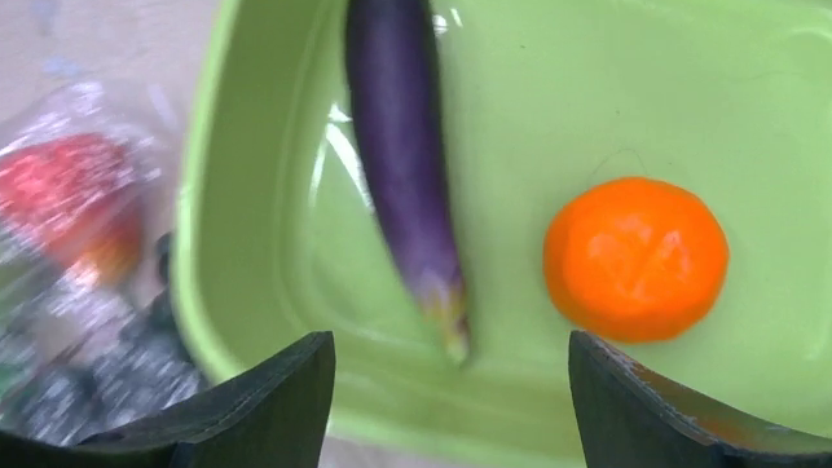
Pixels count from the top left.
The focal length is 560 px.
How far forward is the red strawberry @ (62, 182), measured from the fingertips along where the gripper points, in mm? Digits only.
110
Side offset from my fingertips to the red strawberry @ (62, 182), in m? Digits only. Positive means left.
+0.175
